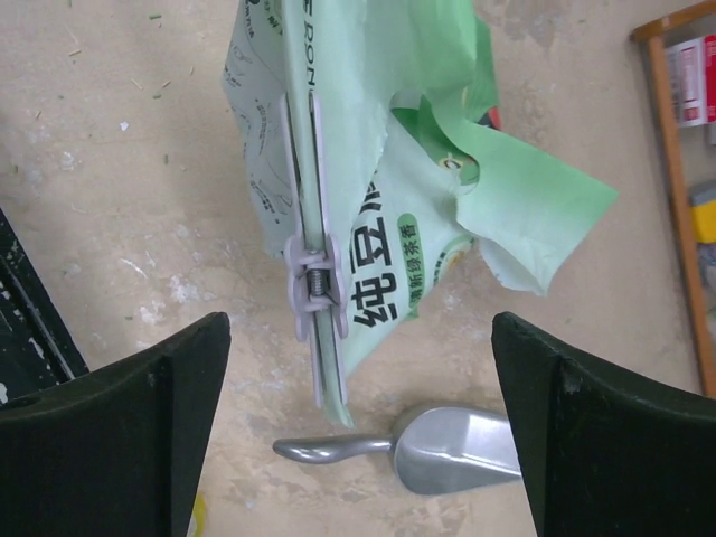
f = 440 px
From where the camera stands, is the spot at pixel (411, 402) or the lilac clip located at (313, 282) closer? lilac clip located at (313, 282)
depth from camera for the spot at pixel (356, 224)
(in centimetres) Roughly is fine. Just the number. 24
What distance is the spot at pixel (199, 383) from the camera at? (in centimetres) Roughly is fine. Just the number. 12
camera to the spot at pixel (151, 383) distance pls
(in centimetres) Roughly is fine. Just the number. 9
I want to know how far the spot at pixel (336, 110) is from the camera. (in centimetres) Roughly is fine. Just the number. 20
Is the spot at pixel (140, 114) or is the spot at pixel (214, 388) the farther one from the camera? spot at pixel (140, 114)
